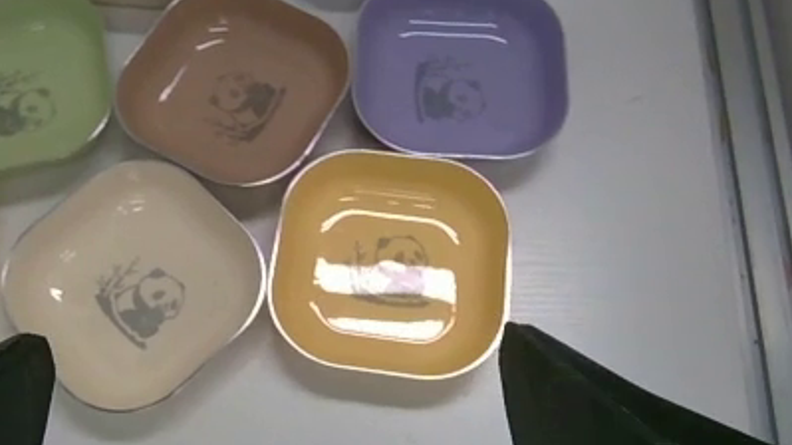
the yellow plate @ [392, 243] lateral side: right
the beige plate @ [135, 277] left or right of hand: left
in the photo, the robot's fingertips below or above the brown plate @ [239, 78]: below
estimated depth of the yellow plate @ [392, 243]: 51.1cm
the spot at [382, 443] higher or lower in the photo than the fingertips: lower
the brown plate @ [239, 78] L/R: left
